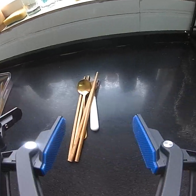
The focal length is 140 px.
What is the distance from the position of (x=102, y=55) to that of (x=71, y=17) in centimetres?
16.0

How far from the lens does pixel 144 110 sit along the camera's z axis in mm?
314

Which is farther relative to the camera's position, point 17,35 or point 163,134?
point 17,35

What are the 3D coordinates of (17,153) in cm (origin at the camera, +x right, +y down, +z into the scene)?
(-4.8, 3.4, 6.6)

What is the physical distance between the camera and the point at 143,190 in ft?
0.737

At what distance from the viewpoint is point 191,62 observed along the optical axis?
13.92 inches

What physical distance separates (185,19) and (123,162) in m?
0.478

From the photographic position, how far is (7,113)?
5.88 inches

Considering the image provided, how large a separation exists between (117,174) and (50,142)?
227mm

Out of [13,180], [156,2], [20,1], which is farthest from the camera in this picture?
[20,1]

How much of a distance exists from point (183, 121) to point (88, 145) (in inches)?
9.17

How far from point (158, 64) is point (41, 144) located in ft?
1.281

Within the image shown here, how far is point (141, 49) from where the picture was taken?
1.368 ft

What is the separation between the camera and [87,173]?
266mm

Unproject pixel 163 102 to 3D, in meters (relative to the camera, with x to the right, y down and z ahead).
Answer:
(0.165, 0.014, 0.314)

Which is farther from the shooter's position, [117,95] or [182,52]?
[182,52]

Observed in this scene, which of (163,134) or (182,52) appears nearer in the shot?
(163,134)

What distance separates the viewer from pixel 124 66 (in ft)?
1.288

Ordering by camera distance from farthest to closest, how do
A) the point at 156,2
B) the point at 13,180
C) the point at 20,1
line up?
1. the point at 20,1
2. the point at 156,2
3. the point at 13,180

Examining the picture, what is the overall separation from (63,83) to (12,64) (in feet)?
1.021

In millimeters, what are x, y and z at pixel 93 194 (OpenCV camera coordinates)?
(-9, 209, 239)

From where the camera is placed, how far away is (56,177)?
26.9cm

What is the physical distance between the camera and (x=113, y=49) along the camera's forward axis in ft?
1.437
